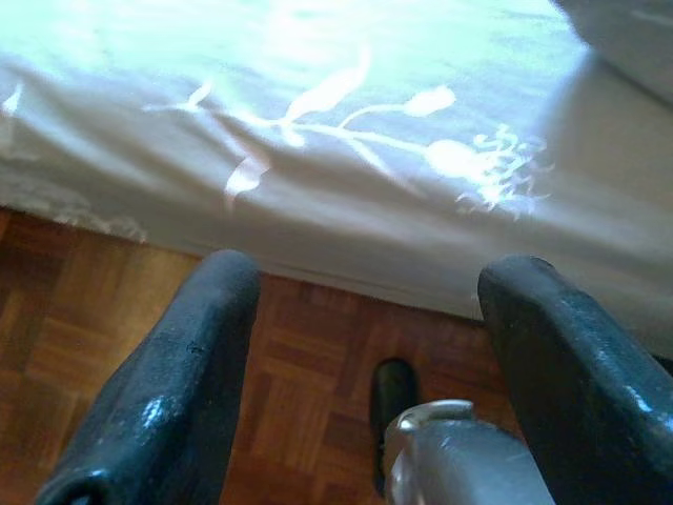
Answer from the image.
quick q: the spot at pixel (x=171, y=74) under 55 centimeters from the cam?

Yes.

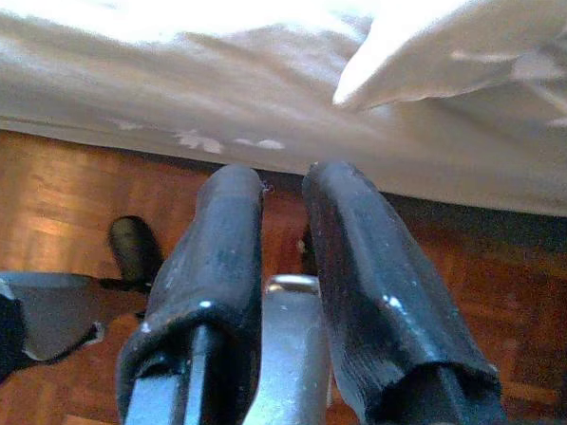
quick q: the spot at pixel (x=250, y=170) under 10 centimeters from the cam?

Yes.

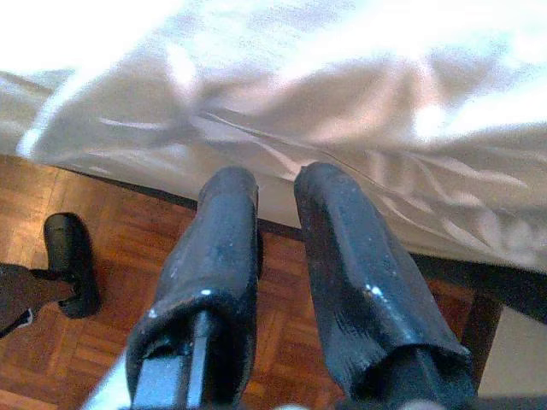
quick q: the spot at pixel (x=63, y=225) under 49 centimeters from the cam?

No.

